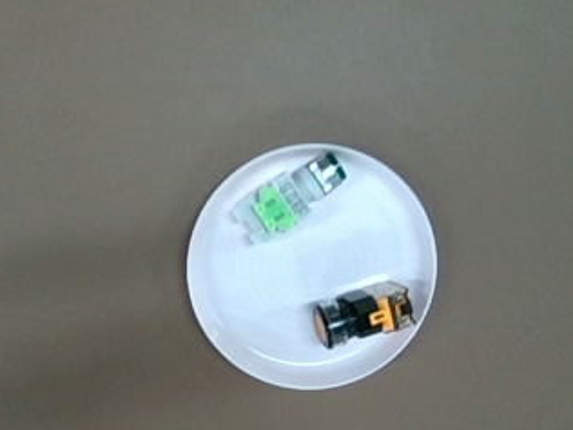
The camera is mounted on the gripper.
- camera depth of the plate seen at x=238, y=302: 53.9 cm
- dist point x=171, y=322 to point x=84, y=307: 6.9 cm
- the orange switch camera depth: 51.6 cm
